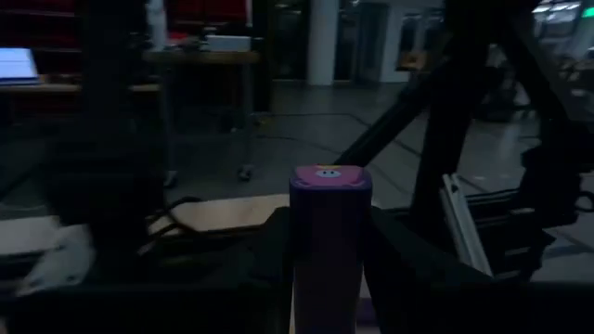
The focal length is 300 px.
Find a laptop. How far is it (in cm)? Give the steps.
Location: (17, 63)
Edges: (19, 48), (19, 84)
Size in the image = 84 - 48 = 36 px
True size ≈ 22.4 cm
Depth = focal length × true size / size in the image = 300 × 22.4 / 36 = 186.7 cm
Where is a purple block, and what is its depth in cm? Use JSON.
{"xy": [330, 188], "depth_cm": 9.0}
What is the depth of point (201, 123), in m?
2.605
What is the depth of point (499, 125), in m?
4.227
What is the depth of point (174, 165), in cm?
237.5
